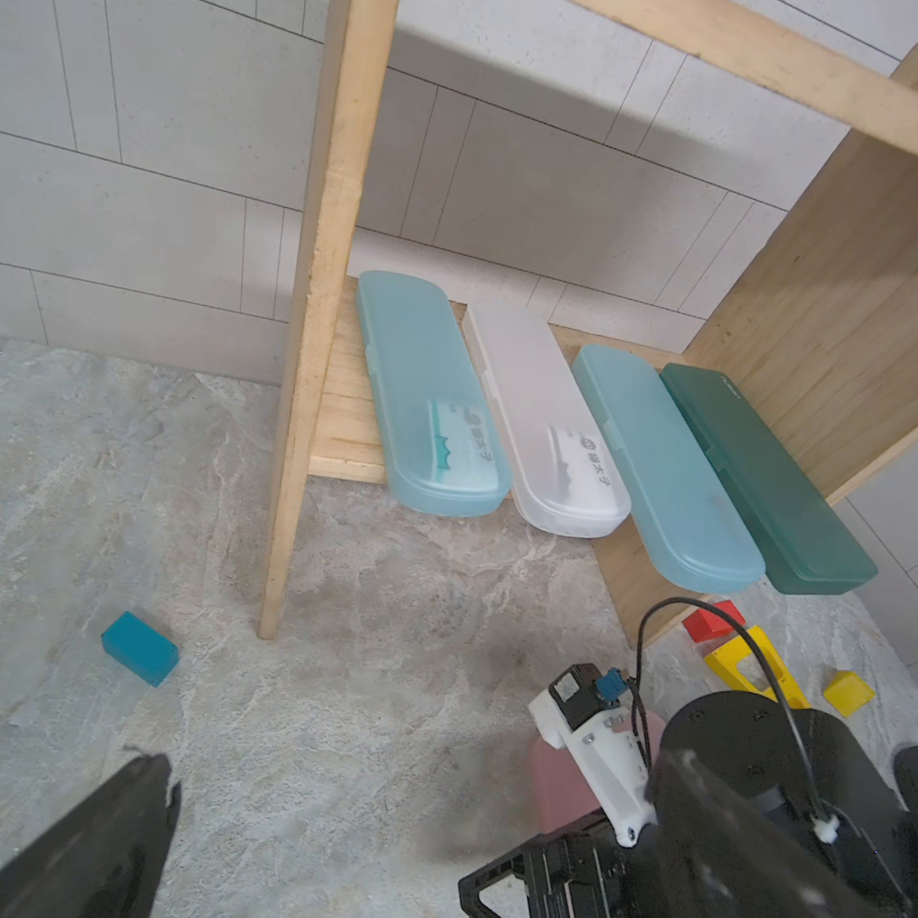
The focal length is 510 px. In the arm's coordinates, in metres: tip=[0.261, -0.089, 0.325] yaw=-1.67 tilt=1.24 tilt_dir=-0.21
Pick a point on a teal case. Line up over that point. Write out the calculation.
Teal case: pixel (447, 470)
Spot straight below the gripper: below the image
Gap right in the image ≈ 0.047 m
Gap up in the image ≈ 0.167 m
Image right, in the arm's axes = (cos(yaw), sin(yaw)) = (cos(-1.67), sin(-1.67)) = (-0.099, -0.995)
Image up, in the arm's axes = (-sin(yaw), cos(yaw)) = (0.995, -0.099)
Move = gap right * image right + gap up * image up = 0.047 * (-0.099, -0.995) + 0.167 * (0.995, -0.099) = (0.162, -0.063) m
Target = tip + move = (0.261, -0.089) + (0.162, -0.063) = (0.423, -0.152) m
Distance to move = sqrt(0.162^2 + (-0.063)^2) = 0.174 m
Lined up before the move (within 0.02 m)? 0.174 >= 0.02, so no
